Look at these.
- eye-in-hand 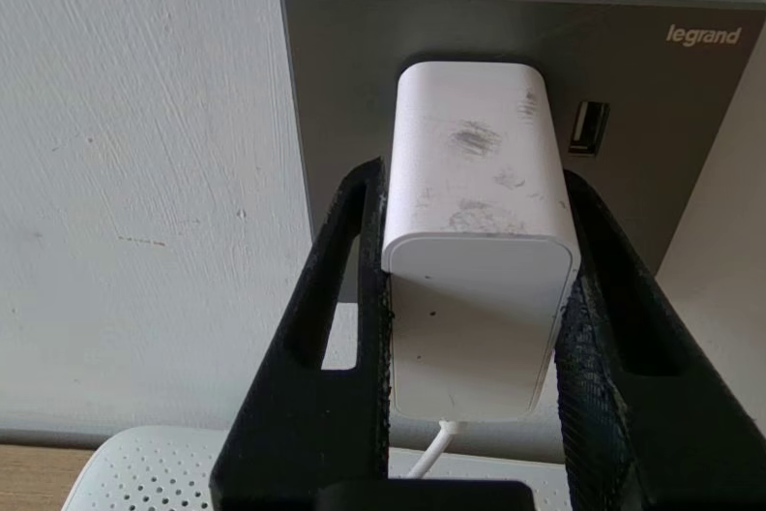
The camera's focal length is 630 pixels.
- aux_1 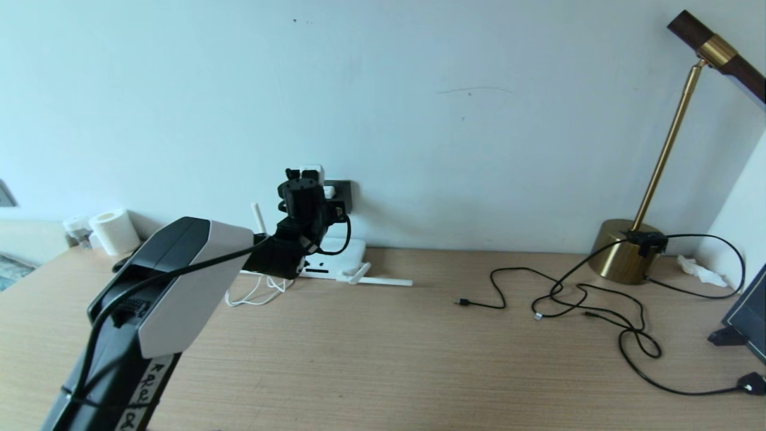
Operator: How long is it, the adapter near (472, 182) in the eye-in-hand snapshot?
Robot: 0.069 metres
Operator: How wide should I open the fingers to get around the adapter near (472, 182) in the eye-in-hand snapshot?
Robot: 0.029 metres
